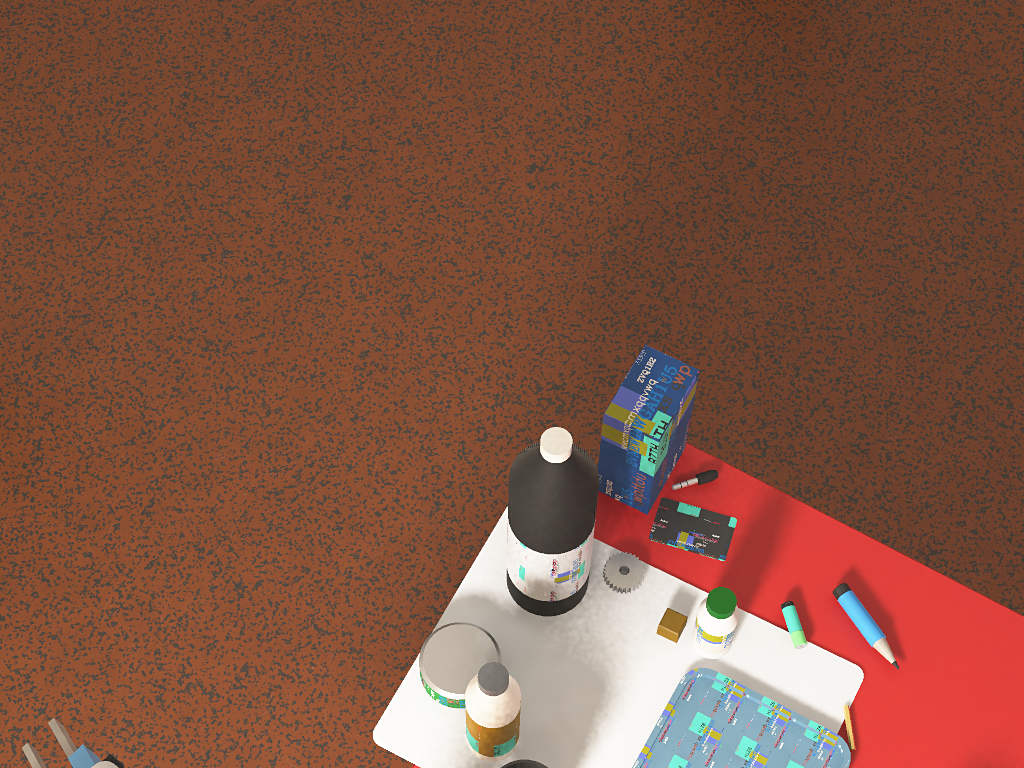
the can seen at (455,661) camera depth - 6.7 feet.
the cube seen at (672,625) depth - 6.9 feet.
foreground pick, pixel (267,169) vs pixel (561,513) - Pixel (561,513).
the marker seen at (863,621) camera distance - 6.9 feet.
dist pixel (573,596) to the marker seen at (863,621) - 1.0 feet.
the bottle seen at (551,524) z distance from camera - 6.3 feet.
distance camera to pixel (511,682) - 6.4 feet.
